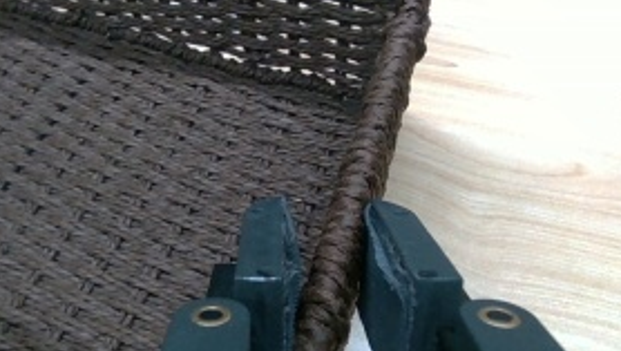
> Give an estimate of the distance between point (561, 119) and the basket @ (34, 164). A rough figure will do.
29 cm or so.
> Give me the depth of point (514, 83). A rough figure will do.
Roughly 30 cm.
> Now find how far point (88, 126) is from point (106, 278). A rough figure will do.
Just about 9 cm.
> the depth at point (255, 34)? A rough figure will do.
26 cm.
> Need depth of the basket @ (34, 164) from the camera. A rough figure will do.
Close to 24 cm.
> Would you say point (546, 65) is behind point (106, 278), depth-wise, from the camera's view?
Yep.
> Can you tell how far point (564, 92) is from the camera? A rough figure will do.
About 30 cm.
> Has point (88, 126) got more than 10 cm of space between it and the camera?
Yep.
